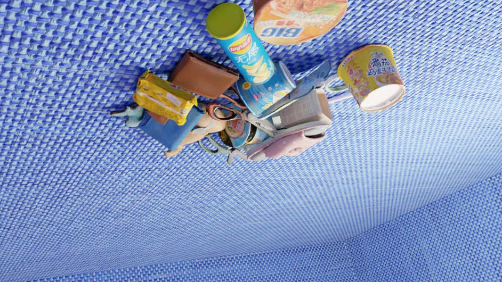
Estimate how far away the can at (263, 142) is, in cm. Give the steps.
Edge pixels: (245, 152), (285, 129)
True span parallel to the image plane ≈ 13.0 cm
Span in the image = √((285 - 245)² + (152 - 129)²) = 46 px
Focal length ≈ 490 px
Distance = focal length × true span / span in the image = 490 × 13.0 / 46 = 138.5 cm
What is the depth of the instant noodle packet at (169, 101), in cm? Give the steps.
Edge pixels: (141, 75), (196, 105)
True span parallel to the image plane ≈ 13.1 cm
Span in the image = √((196 - 141)² + (105 - 75)²) = 63 px
Distance = focal length × true span / span in the image = 490 × 13.1 / 63 = 101.9 cm
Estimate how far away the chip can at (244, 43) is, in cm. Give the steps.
Edge pixels: (217, 5), (261, 83)
True span parallel to the image plane ≈ 17.2 cm
Span in the image = √((261 - 217)² + (83 - 5)²) = 90 px
Distance = focal length × true span / span in the image = 490 × 17.2 / 90 = 93.6 cm
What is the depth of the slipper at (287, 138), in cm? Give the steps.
Edge pixels: (244, 149), (330, 125)
True span parallel to the image plane ≈ 22.9 cm
Span in the image = √((330 - 244)² + (149 - 125)²) = 89 px
Distance = focal length × true span / span in the image = 490 × 22.9 / 89 = 126.1 cm
